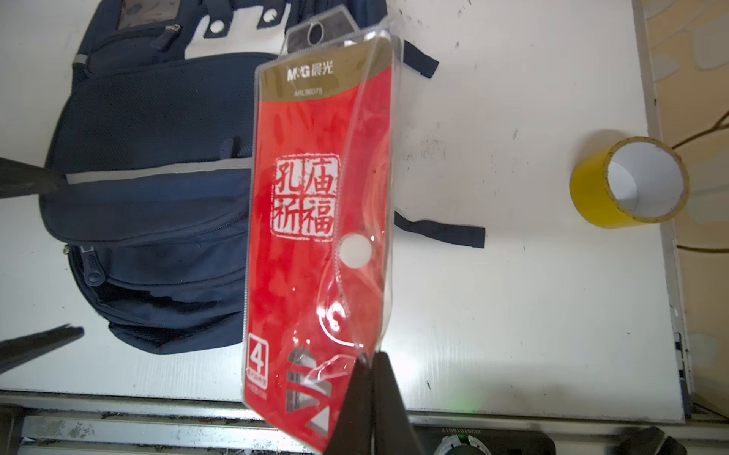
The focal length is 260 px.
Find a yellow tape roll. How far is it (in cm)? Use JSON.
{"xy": [628, 185], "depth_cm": 33.1}
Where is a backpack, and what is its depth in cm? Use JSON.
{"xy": [150, 150], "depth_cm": 25.0}
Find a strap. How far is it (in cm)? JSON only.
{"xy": [469, 236], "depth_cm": 32.5}
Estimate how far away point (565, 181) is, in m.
0.334
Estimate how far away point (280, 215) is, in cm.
13.1
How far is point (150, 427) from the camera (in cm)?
29.9
